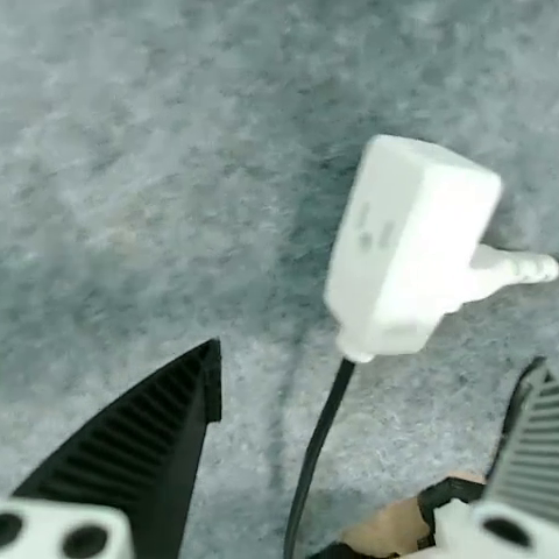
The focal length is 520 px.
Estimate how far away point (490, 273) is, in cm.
13.5
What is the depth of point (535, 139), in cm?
13.4
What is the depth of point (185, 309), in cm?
15.7
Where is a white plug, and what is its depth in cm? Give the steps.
Pixel: (408, 262)
Opposite edges: (327, 280), (501, 188)
Apparent size = sqrt((501 - 327)^2 + (280 - 188)^2) = 197 px
Actual size: about 4.9 cm
Distance from the camera = focal length * actual size / apparent size = 520 * 4.9 / 197 = 12.9 cm
